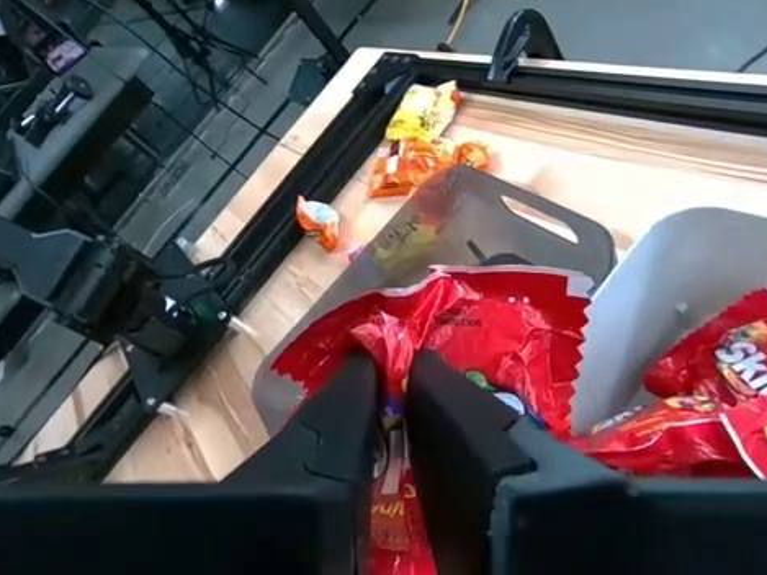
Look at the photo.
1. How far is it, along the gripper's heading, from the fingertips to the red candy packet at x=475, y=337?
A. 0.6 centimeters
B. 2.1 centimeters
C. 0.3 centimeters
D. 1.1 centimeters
B
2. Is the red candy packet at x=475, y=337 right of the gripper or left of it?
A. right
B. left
A
